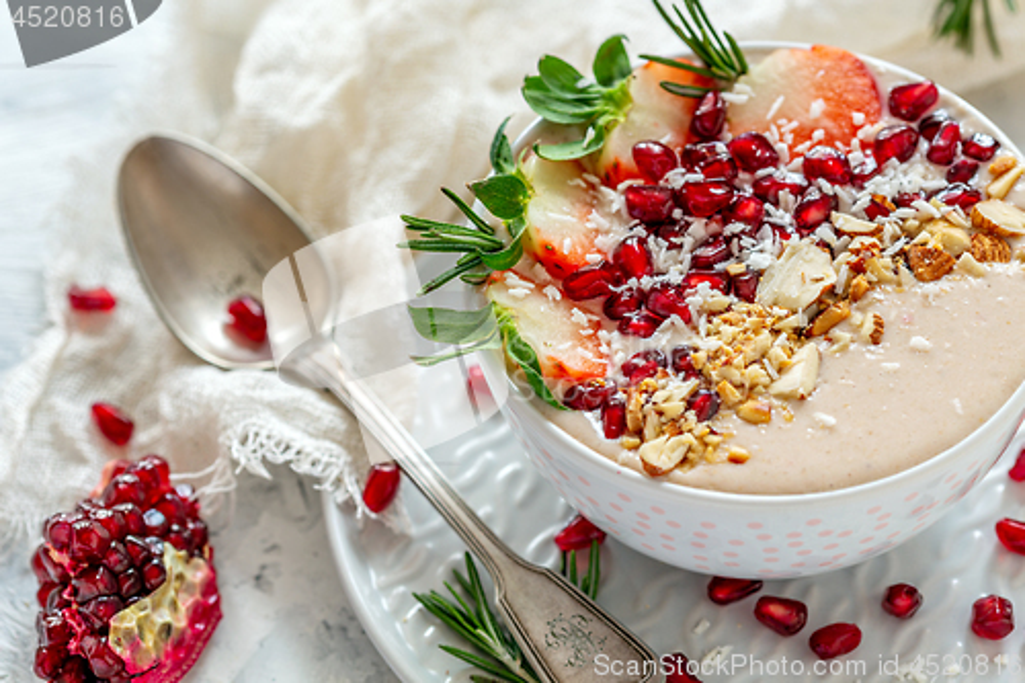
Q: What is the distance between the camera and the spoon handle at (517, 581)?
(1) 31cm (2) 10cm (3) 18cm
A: (1) 31cm
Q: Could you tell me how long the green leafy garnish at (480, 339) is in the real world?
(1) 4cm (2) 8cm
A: (1) 4cm
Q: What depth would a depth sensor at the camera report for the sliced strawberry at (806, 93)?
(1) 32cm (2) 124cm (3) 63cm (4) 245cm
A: (1) 32cm
